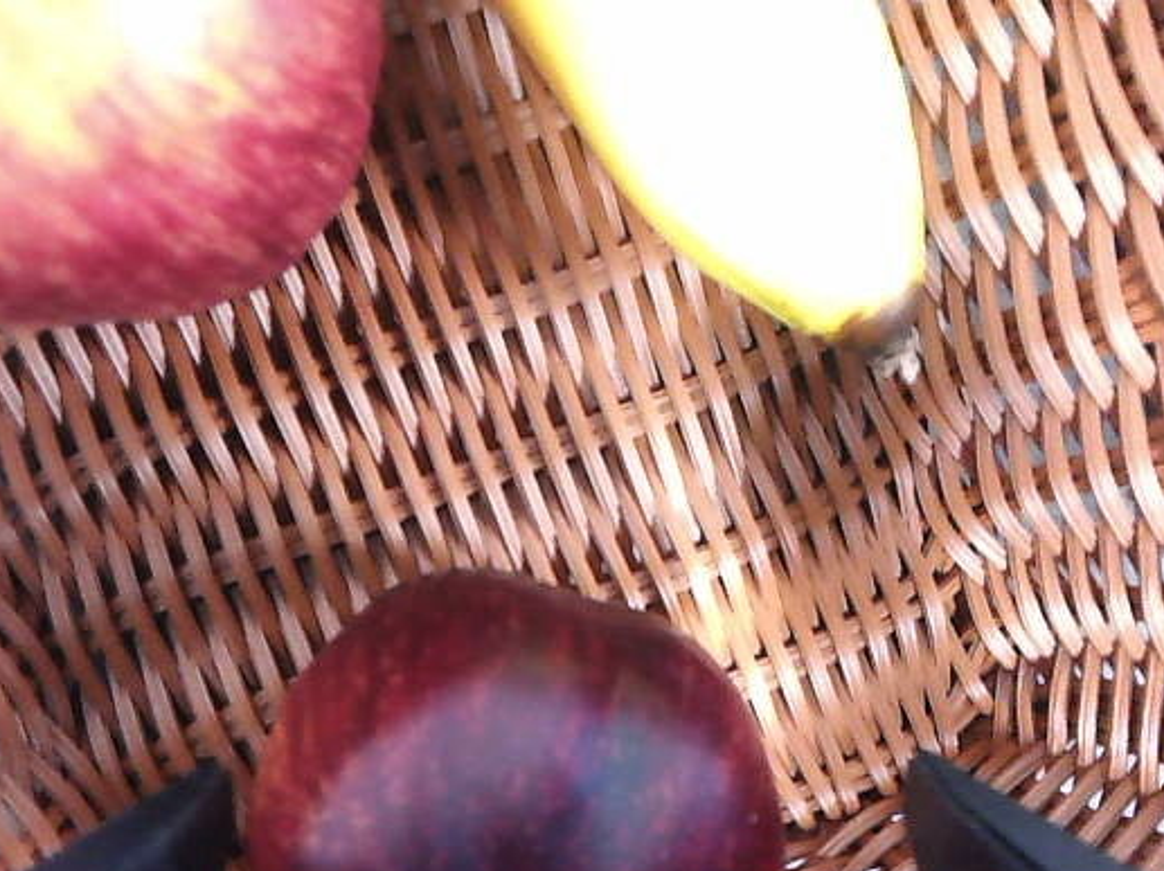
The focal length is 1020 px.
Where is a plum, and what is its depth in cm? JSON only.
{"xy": [514, 836], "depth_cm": 9.4}
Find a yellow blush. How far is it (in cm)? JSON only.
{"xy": [86, 147], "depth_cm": 8.8}
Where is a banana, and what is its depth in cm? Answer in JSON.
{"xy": [757, 136], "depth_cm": 11.2}
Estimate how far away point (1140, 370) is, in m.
0.123
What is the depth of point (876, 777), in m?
0.167
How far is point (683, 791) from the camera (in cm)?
10.1
